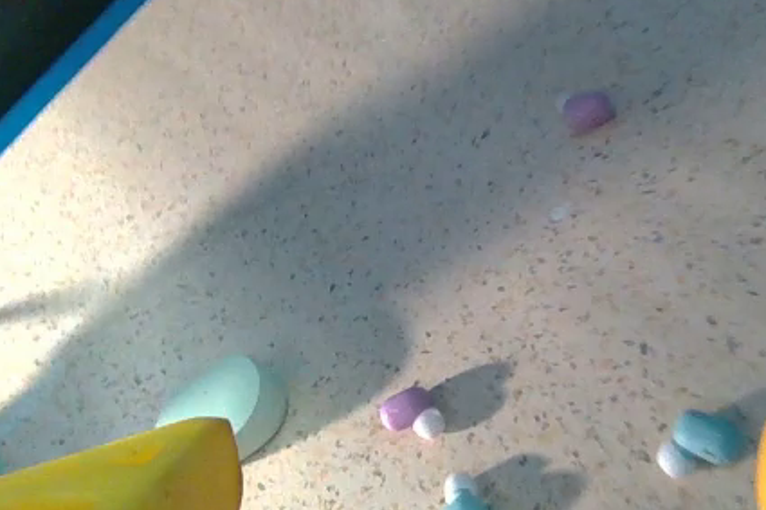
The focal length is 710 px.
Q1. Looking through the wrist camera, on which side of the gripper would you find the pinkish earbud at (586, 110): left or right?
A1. Right.

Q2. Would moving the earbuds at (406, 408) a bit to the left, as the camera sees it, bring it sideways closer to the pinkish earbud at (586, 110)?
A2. No.

